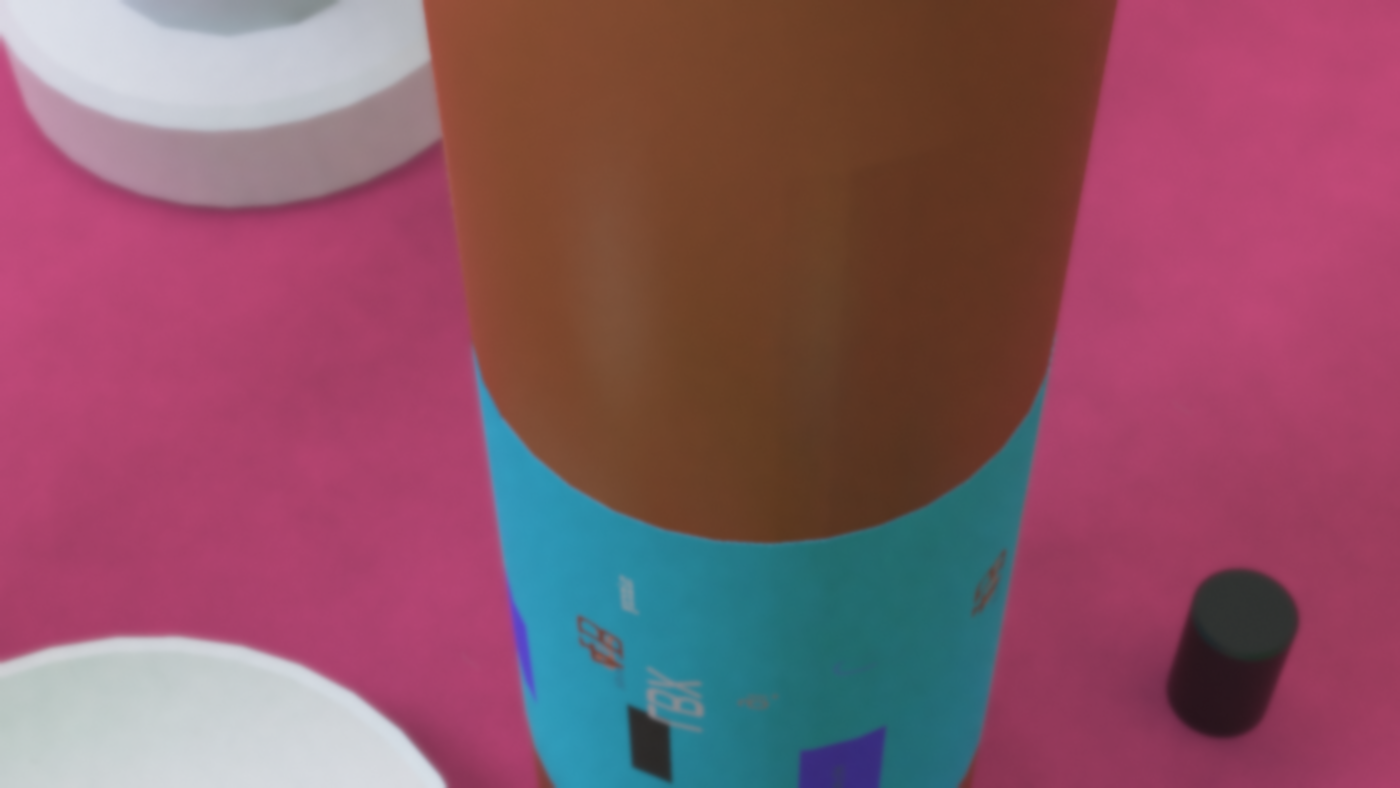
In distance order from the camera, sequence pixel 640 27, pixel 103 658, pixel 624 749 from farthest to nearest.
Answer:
pixel 103 658 → pixel 624 749 → pixel 640 27

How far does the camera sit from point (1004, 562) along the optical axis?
0.370 meters

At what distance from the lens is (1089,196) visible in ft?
1.849

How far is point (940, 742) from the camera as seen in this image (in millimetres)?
398

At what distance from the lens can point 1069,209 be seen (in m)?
0.302

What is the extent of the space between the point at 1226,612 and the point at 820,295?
0.672 ft

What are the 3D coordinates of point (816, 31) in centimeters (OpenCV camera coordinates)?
(1.3, -4.0, 25.3)

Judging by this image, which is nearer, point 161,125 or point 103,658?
point 103,658

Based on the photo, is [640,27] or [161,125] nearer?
[640,27]

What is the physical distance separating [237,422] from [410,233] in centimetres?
6.6

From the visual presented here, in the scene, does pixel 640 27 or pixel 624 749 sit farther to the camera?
pixel 624 749

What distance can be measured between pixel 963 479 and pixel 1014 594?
176 mm

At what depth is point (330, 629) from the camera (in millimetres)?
494

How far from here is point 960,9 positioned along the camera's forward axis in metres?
0.257

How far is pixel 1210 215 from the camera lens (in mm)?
560

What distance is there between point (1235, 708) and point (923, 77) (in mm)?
244

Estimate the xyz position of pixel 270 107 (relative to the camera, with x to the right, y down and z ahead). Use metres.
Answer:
(-0.099, -0.066, 0.538)

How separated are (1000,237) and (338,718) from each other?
0.213 meters

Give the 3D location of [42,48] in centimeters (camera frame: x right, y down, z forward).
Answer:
(-15.5, -8.2, 54.8)

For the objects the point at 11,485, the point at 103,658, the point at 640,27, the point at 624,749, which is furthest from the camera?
the point at 11,485

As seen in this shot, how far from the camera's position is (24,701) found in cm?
45.6

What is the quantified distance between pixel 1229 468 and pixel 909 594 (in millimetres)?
193

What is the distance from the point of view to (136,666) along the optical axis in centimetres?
45.7
